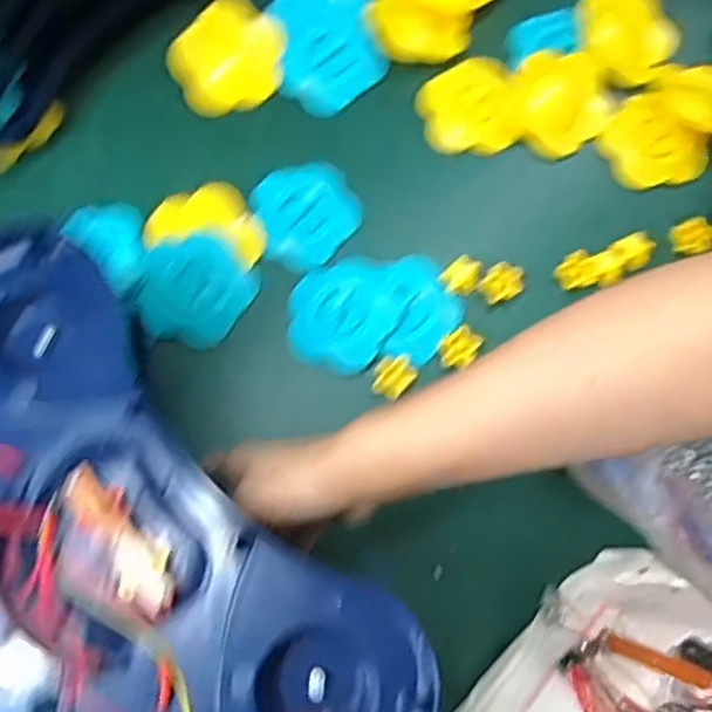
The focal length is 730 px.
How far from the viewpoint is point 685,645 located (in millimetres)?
494

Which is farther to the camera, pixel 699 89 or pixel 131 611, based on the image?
pixel 699 89

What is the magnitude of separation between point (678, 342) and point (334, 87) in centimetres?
38.9

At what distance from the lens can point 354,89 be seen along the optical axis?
1.927ft

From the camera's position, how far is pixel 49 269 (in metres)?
0.415

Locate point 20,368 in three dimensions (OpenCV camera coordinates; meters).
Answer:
(-0.181, 0.007, 0.397)

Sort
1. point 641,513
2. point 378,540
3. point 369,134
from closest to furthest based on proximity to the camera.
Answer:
point 641,513
point 378,540
point 369,134

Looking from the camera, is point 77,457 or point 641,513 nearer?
point 77,457

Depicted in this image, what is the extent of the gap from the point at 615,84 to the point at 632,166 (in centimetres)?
7.1

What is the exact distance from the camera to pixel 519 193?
2.077 ft

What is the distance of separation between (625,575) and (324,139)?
407 mm

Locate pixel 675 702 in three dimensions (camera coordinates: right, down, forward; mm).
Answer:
(212, 229, 487)

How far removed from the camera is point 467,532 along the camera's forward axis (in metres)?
0.506

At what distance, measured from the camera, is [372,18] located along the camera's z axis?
0.578 m

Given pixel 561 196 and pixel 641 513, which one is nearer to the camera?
pixel 641 513

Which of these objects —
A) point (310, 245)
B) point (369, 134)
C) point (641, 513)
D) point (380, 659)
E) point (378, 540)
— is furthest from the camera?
point (369, 134)

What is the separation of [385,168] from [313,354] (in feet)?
0.647

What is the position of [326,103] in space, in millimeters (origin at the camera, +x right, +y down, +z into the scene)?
(-24, -202, 589)

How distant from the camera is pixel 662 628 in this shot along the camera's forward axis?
1.644ft

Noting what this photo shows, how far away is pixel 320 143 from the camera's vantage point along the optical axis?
2.030 feet

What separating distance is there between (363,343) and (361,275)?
0.171ft

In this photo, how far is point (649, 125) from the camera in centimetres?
59.2

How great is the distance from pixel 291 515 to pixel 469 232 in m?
0.356
